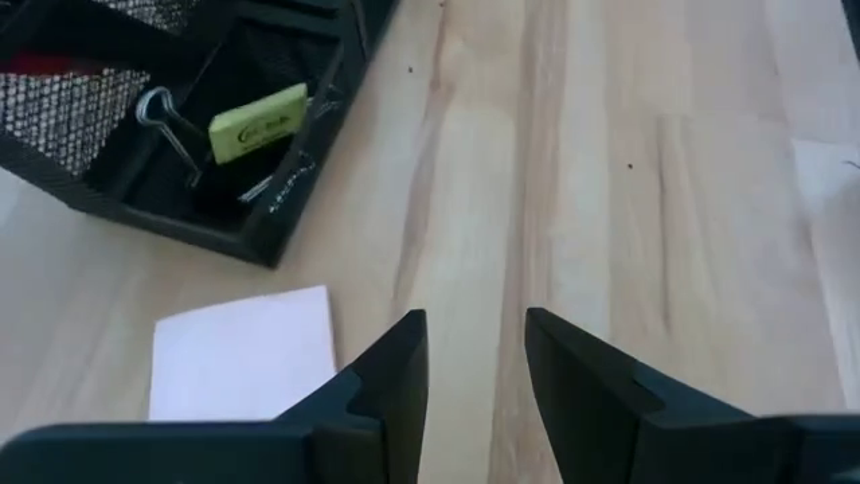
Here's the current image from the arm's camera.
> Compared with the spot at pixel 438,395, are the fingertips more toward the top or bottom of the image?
top
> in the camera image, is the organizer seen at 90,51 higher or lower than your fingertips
higher
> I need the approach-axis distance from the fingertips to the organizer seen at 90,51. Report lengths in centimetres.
5.5
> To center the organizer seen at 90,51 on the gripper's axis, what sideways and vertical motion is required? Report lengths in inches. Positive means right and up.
(-4.8, 2.6)
